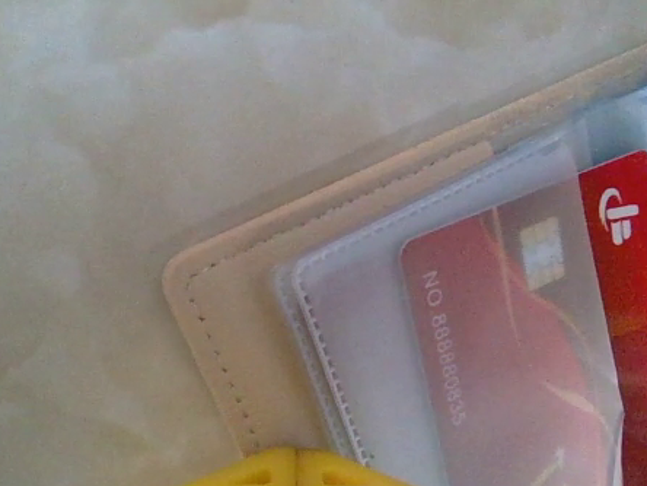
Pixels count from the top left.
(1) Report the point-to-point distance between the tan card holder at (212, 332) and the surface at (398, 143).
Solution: Approximately 43 millimetres.
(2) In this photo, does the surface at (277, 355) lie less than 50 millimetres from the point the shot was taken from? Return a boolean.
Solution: False
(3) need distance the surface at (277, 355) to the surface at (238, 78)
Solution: Roughly 43 millimetres.
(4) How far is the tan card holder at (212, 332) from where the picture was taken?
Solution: I'd say 86 millimetres.
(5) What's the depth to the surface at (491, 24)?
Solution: 100 millimetres, roughly.
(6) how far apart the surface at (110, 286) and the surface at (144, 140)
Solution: Somewhere around 21 millimetres.
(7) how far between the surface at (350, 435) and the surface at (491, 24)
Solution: Just about 73 millimetres.
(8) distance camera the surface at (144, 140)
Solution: That's 78 millimetres.
